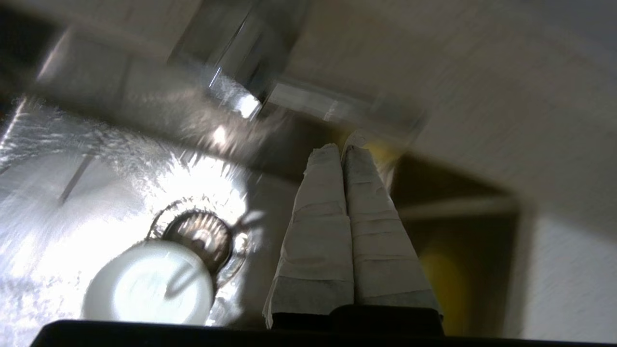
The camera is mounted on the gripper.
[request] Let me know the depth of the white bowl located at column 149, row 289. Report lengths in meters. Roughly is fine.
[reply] That's 0.35m.
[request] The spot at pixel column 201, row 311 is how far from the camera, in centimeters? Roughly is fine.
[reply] Somewhere near 35cm.
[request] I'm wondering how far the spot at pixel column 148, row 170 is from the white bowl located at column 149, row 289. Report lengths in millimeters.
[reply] Roughly 139mm in a straight line.
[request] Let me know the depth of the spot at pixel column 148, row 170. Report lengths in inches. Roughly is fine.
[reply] Around 15in.
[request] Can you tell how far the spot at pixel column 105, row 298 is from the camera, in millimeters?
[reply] Its depth is about 328mm.
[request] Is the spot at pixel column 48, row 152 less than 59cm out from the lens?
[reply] yes
